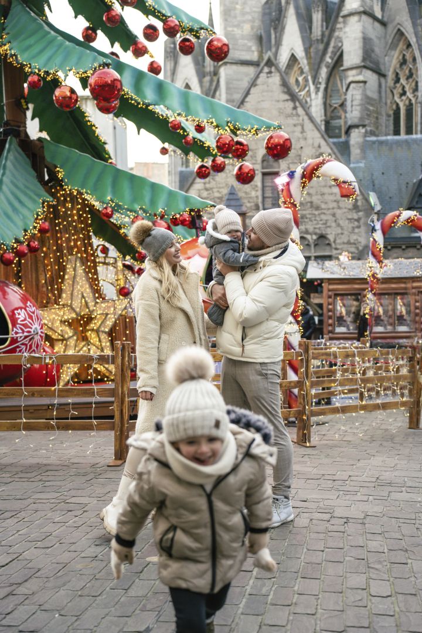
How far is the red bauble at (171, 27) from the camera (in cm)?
859.4
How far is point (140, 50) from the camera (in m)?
9.65
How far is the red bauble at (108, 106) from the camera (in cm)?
730.1
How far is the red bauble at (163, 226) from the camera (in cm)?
979.7
